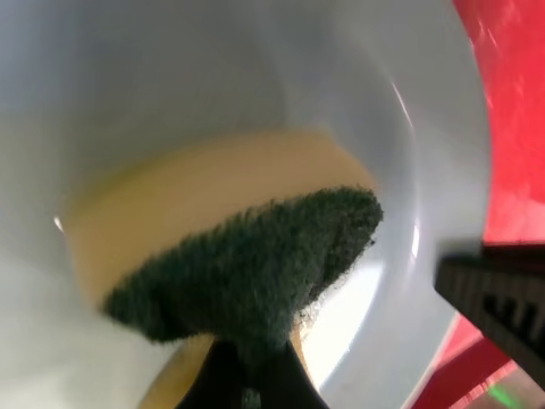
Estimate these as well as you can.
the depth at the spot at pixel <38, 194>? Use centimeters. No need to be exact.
It's about 7 cm away.
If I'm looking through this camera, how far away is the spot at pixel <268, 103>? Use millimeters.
Maybe 82 mm.
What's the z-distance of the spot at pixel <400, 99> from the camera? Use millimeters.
Roughly 94 mm from the viewpoint.
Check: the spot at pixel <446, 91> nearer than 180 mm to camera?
yes
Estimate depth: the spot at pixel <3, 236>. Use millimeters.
It's 66 mm away.
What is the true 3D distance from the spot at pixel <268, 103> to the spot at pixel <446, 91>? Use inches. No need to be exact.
Roughly 2 in.
